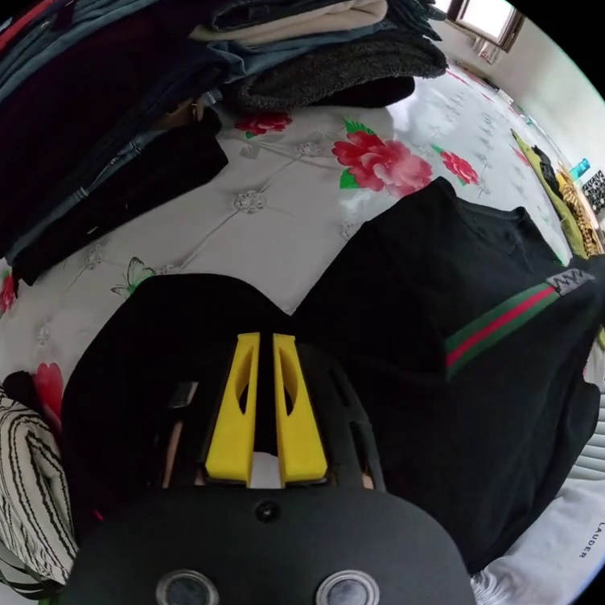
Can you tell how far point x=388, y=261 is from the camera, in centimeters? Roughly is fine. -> Around 18 cm.
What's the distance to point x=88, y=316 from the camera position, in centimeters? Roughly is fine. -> About 14 cm.
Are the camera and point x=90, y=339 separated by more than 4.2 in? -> Yes.
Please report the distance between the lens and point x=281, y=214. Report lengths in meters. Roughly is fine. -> Somewhere near 0.19 m.
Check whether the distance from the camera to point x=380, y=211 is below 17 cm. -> No.
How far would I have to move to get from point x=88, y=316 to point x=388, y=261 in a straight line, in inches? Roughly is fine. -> About 11 in.
